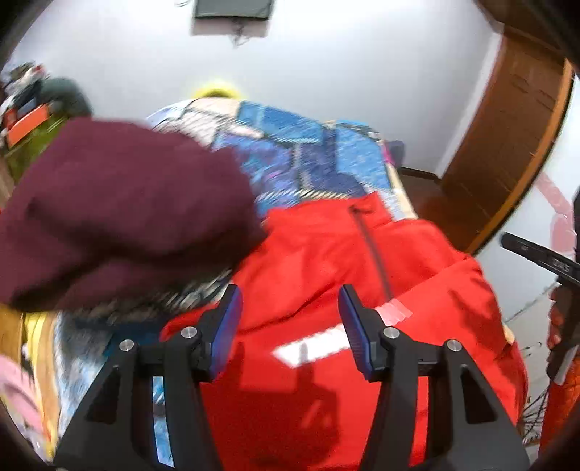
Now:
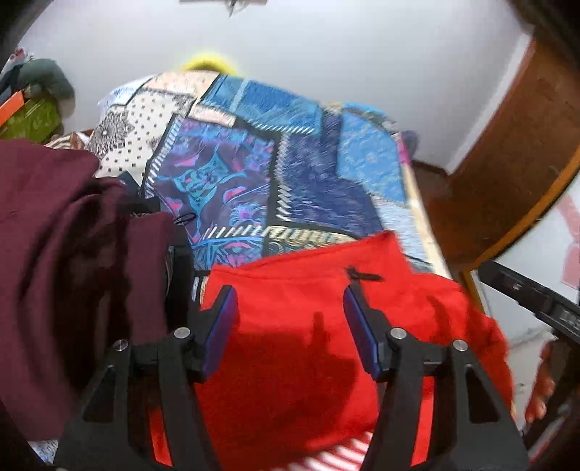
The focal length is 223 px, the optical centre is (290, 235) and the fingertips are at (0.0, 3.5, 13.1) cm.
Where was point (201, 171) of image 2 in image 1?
[243, 167]
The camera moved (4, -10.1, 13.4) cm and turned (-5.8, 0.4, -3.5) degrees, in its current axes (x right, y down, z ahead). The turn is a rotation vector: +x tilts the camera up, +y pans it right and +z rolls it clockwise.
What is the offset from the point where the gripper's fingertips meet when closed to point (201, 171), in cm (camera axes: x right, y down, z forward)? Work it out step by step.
Match in image 1: (243, 167)
Lens distortion: too large to triangulate
Depth by eye: about 27.9 cm
Right of the camera: about -12.2 cm
Down from the camera: about -8.7 cm
From the fingertips = (right, down, depth) - fingertips = (-12.2, -8.7, 27.9) - (0.0, 3.5, 13.1) = (-12.2, -12.2, 14.8) cm
Is that point where the fingertips would close? no
